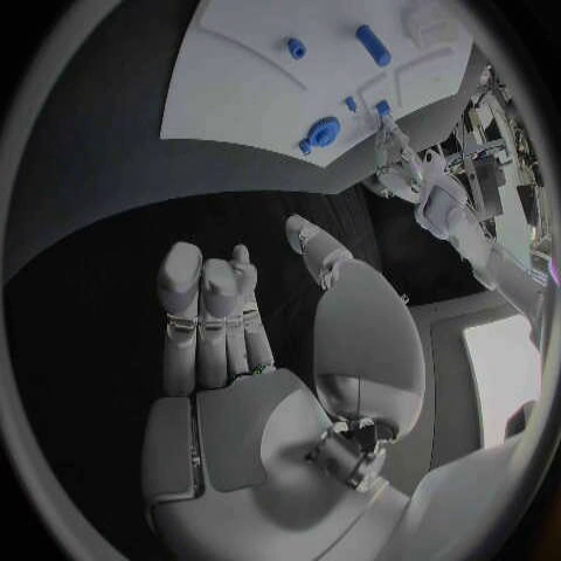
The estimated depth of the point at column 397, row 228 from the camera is 200 cm.
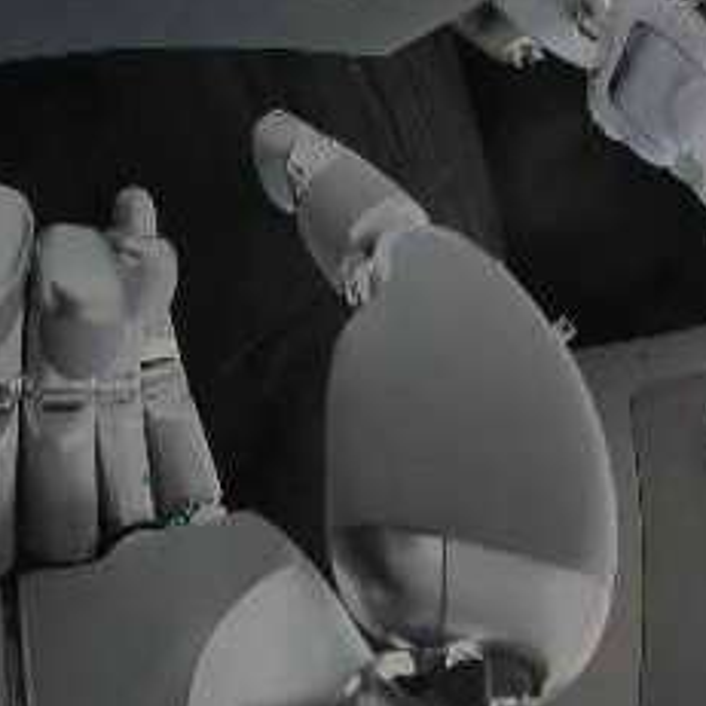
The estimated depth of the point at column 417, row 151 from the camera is 175 cm.
